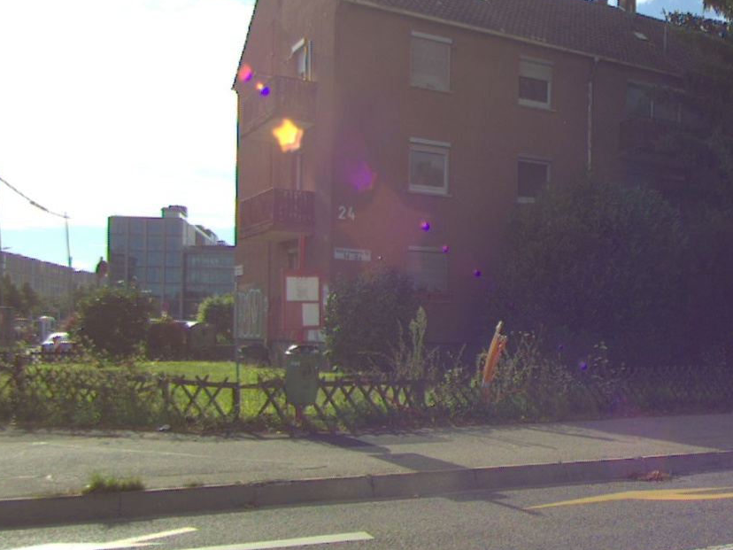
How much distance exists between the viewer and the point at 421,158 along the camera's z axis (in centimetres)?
2876

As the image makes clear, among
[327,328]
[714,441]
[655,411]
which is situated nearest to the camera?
[714,441]

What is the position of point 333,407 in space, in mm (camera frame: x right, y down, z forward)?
(-417, 1673, 11679)

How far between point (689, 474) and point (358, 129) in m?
16.4

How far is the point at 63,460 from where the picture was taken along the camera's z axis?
8.19 metres

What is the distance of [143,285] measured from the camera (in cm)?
2366

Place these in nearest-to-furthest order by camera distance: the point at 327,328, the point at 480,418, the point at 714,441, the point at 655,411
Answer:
1. the point at 714,441
2. the point at 480,418
3. the point at 655,411
4. the point at 327,328

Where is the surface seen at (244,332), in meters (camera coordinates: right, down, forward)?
(-3.83, 1.82, 29.54)

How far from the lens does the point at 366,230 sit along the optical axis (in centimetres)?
2312

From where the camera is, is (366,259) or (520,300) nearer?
(520,300)

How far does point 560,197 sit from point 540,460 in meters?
13.1

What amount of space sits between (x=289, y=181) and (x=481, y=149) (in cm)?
556

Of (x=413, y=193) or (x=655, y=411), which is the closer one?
(x=655, y=411)

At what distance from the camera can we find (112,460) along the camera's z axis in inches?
325

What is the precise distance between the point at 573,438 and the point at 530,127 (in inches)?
671

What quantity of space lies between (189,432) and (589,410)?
18.5 ft

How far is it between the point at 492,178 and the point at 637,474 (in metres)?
17.2

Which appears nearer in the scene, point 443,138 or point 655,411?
point 655,411

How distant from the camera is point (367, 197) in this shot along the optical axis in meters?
23.2

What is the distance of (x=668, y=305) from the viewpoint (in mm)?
19908

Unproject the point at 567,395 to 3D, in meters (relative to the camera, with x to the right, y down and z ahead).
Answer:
(3.01, 1.75, 12.86)

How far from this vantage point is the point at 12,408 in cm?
1272

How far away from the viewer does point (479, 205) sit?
24.4 meters
